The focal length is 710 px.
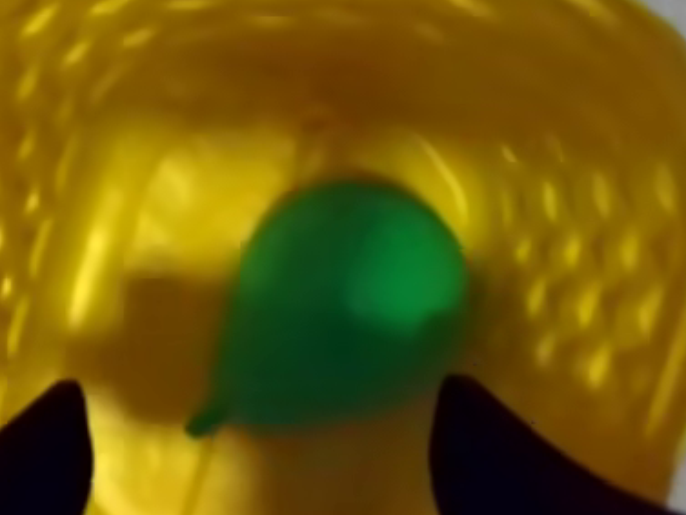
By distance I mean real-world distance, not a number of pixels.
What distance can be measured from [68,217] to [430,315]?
0.11 meters

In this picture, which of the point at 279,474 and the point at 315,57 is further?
the point at 279,474

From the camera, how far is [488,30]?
0.16 m

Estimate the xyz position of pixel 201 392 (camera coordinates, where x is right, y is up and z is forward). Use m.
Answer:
(-0.043, -0.042, 0.213)

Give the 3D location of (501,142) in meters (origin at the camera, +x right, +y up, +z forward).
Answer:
(0.044, 0.031, 0.190)

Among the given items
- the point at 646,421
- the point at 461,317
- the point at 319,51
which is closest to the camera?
the point at 646,421

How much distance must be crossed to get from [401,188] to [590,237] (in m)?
0.06

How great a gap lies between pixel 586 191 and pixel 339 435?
102 millimetres

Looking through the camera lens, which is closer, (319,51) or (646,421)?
(646,421)

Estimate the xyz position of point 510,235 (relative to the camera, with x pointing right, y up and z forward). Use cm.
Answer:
(4.7, 0.6, 19.5)

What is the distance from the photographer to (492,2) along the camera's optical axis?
0.15 m

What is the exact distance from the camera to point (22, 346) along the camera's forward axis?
0.649 ft

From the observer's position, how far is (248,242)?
0.21 meters

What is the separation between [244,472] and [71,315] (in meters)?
0.07

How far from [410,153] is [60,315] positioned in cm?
11.7

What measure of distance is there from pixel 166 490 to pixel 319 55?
0.470 feet

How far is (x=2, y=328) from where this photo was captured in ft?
0.63

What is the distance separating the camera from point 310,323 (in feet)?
0.67

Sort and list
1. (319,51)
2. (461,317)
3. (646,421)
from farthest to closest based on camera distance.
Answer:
(461,317) → (319,51) → (646,421)

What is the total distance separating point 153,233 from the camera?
210mm

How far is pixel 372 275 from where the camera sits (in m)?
0.20

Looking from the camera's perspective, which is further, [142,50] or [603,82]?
[142,50]

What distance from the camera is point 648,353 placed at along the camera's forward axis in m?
0.15
